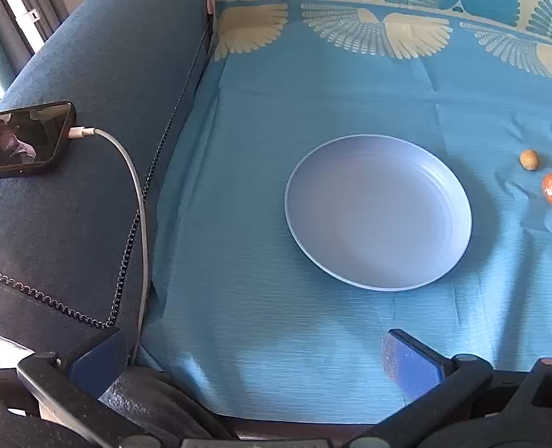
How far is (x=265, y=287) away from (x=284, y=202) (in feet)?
0.285

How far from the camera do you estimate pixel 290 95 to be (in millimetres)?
521

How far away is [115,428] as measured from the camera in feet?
0.205

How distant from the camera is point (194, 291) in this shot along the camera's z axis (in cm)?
35.5

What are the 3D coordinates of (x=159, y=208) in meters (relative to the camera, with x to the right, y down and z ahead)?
(-0.126, -0.018, 0.411)

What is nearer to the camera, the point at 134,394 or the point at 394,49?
the point at 134,394

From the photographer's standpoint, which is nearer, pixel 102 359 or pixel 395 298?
pixel 102 359

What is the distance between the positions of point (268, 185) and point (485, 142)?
296mm

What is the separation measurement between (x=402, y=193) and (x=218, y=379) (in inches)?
10.62

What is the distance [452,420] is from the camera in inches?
2.77

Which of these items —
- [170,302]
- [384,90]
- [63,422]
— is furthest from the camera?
[384,90]

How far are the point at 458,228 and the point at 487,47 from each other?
416 mm

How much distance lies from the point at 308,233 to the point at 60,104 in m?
0.265

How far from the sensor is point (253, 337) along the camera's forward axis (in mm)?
340

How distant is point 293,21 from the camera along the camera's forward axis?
628 millimetres

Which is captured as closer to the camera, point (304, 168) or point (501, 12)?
point (304, 168)

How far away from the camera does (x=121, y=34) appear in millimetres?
402

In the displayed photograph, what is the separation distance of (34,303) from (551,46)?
2.896ft

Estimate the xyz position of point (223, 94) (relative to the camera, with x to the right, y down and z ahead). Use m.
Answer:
(-0.072, -0.181, 0.523)

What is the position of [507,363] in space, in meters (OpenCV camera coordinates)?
(0.219, 0.128, 0.304)

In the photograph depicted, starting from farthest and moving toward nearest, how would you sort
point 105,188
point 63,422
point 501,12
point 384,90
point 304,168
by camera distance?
point 501,12
point 384,90
point 304,168
point 105,188
point 63,422

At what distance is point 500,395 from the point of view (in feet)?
0.262

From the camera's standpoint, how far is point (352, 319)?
34.6 centimetres
